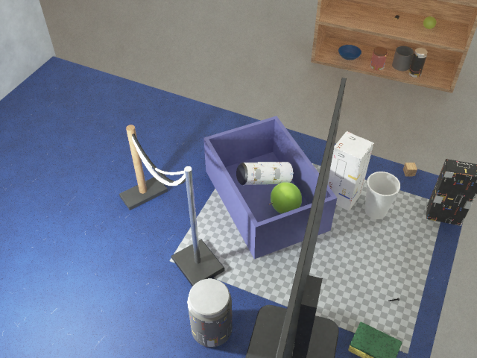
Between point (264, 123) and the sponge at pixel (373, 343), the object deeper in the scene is point (264, 123).
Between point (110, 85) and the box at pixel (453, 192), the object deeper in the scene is point (110, 85).
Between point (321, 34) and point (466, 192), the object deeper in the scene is point (321, 34).
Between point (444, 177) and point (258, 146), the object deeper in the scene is point (258, 146).
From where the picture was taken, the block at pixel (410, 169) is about 1.4 meters away.
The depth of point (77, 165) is 1.4 meters.
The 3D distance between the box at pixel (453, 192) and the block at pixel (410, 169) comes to 0.2 meters.
